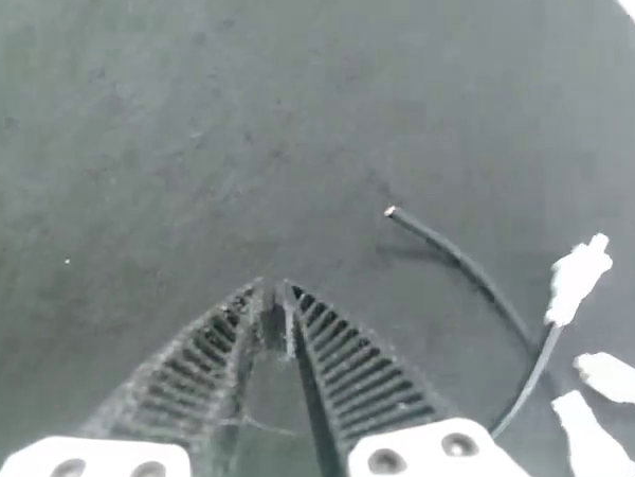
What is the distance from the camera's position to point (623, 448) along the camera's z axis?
0.234m

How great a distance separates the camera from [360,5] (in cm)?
25.0

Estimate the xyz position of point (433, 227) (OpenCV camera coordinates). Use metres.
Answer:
(0.055, -0.005, 0.227)

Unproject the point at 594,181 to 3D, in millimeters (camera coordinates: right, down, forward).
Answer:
(166, -34, 289)

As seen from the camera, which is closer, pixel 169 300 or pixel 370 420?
pixel 370 420

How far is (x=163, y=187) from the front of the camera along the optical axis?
0.179m

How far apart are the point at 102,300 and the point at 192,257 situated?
0.033 m

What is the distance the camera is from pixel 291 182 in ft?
0.662

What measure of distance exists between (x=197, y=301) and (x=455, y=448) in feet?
0.375

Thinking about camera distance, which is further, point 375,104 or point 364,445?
point 375,104

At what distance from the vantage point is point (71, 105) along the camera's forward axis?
0.173 meters

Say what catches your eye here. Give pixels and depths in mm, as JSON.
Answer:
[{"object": "black mat", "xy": [144, 139], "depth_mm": 181}]

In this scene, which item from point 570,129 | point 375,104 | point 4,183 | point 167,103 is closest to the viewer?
point 4,183

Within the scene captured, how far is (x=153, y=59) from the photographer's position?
7.56 inches

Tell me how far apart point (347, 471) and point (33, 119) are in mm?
158

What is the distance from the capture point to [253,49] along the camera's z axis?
0.700 ft

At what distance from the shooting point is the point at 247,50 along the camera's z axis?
0.695 feet

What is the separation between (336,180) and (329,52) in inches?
2.65
